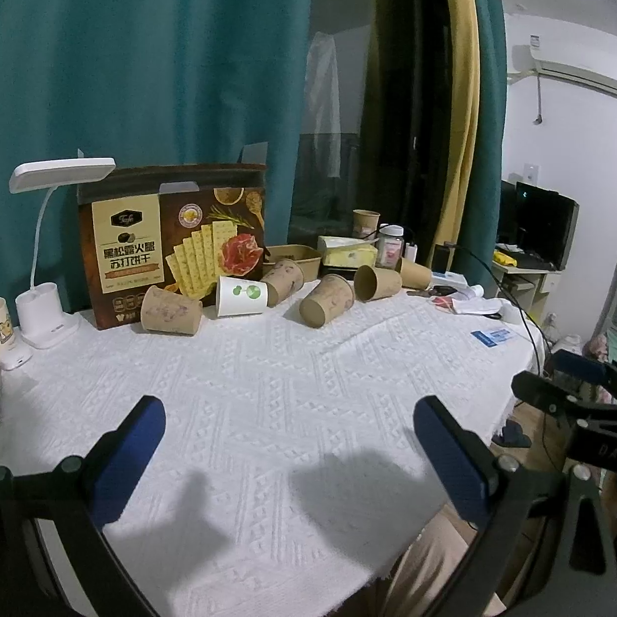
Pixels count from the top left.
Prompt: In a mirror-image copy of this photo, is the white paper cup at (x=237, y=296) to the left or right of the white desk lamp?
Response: left

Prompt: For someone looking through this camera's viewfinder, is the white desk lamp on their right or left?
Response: left

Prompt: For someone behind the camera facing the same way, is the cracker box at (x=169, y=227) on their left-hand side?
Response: yes

